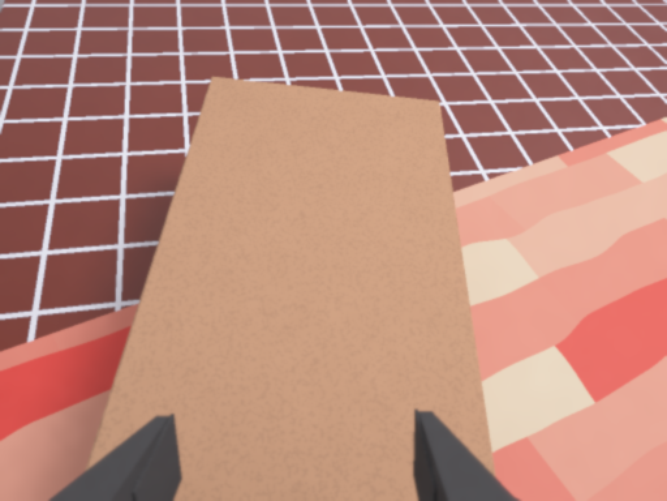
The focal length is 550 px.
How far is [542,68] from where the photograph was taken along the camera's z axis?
42.2 centimetres

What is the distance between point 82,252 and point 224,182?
10.1 cm

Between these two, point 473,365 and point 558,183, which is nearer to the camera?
point 473,365

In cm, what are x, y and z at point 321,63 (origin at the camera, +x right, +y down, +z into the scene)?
(-0.9, -13.4, 39.5)

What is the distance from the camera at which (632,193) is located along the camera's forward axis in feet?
1.102

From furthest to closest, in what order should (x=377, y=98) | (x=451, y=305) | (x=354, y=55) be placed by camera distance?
(x=354, y=55) → (x=377, y=98) → (x=451, y=305)

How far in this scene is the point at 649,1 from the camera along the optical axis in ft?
1.708

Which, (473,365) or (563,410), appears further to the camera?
(563,410)

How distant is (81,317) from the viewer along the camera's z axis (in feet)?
0.797

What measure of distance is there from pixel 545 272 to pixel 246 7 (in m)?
0.310

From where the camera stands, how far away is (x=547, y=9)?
48.8 cm

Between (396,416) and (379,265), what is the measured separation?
2.15 inches

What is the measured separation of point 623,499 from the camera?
215 millimetres

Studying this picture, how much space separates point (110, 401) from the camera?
0.493 ft

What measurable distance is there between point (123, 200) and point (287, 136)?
11.1 cm

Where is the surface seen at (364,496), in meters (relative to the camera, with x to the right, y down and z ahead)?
(0.008, 0.063, 0.141)

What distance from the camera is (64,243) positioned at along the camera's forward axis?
0.880 feet

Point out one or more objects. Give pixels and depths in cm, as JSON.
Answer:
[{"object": "box", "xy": [304, 300], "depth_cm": 17.8}]
